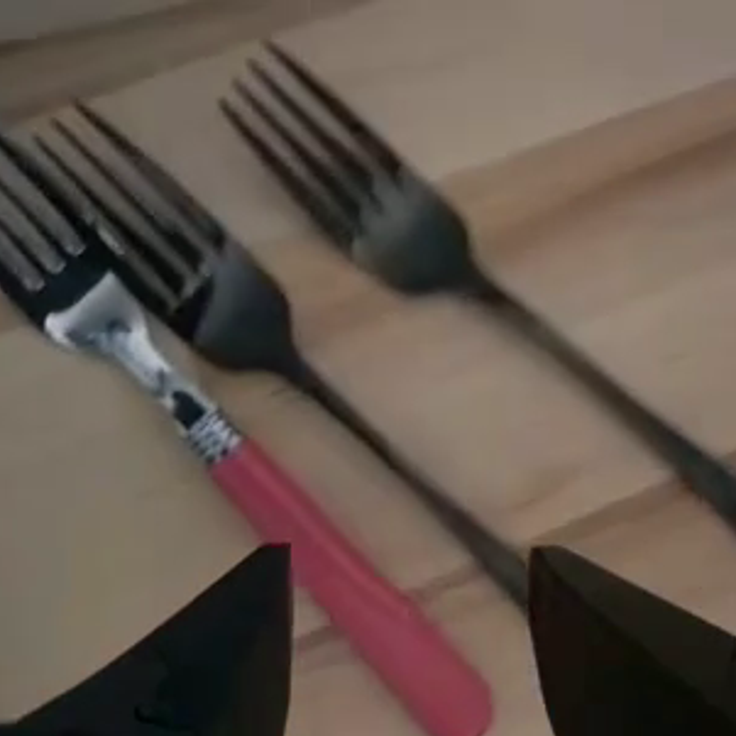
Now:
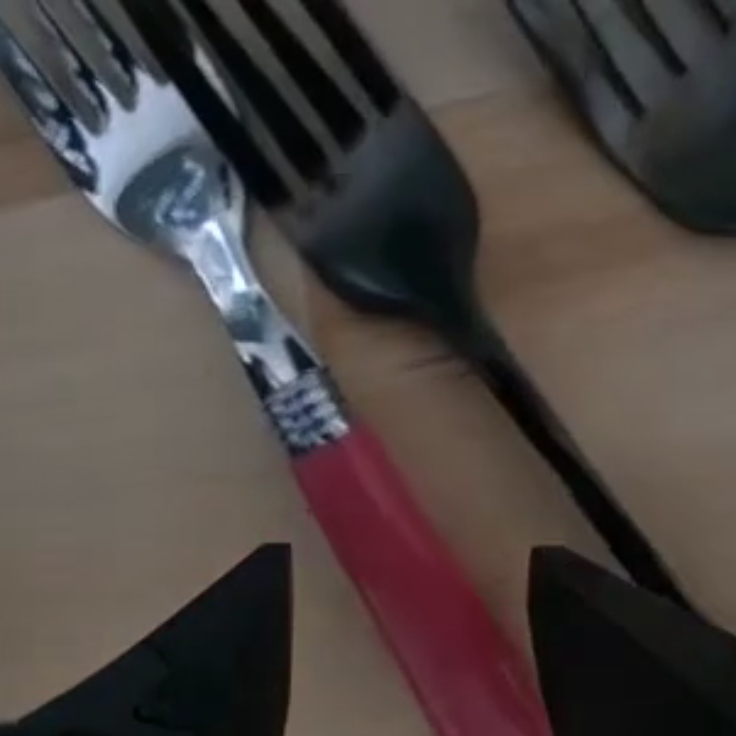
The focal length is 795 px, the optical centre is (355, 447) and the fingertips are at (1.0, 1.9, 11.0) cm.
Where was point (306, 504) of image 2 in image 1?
[218, 496]
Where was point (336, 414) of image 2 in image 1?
[232, 433]
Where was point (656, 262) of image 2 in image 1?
[389, 316]
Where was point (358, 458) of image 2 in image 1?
[250, 457]
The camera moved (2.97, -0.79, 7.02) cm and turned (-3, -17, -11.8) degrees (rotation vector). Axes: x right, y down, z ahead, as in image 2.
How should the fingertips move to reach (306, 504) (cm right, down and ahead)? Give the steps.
Same point in image 1: (218, 496)
Lens distortion: small
Corrected for the turn = (218, 496) rotated by (3, 17, 11.8) degrees = (451, 450)
Shift in x = 451 - 306 = 145 px
Pixels from centre = 451 - 355 = 96 px
Depth = (focal length · move right - pixels from centre · move ahead) / shift = (795 · 2.97 - 96 · 7.02) / 145 = (2361.15 - 673.92) / 145 = 1687.23 / 145 = 11.6 cm
Right of the camera = (x - centre x) · depth / focal length = (306 - 355) · 11.6 / 795 = -0.7 cm
Down from the camera = (y - centre y) · depth / focal length = (504 - 447) · 11.6 / 795 = 0.8 cm
Offset = (right, down, depth) - fingertips = (-0.7, 0.8, 11.6) - (1.0, 1.9, 11.0) = (-1.7, -1.1, 0.6) cm
Is that point where the fingertips would close? maybe
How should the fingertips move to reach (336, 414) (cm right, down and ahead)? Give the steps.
Same point in image 1: (232, 433)
Lens distortion: small
Corrected for the turn = (232, 433) rotated by (3, 17, 11.8) degrees = (478, 391)
Shift in x = 478 - 336 = 142 px
Pixels from centre = 478 - 355 = 123 px
Depth = (focal length · move right - pixels from centre · move ahead) / shift = (795 · 2.97 - 123 · 7.02) / 142 = (2361.15 - 863.46) / 142 = 1497.69 / 142 = 10.5 cm
Right of the camera = (x - centre x) · depth / focal length = (336 - 355) · 10.5 / 795 = -0.3 cm
Down from the camera = (y - centre y) · depth / focal length = (414 - 447) · 10.5 / 795 = -0.4 cm
Offset = (right, down, depth) - fingertips = (-0.3, -0.4, 10.5) - (1.0, 1.9, 11.0) = (-1.3, -2.3, -0.5) cm
Is that point where the fingertips would close? no
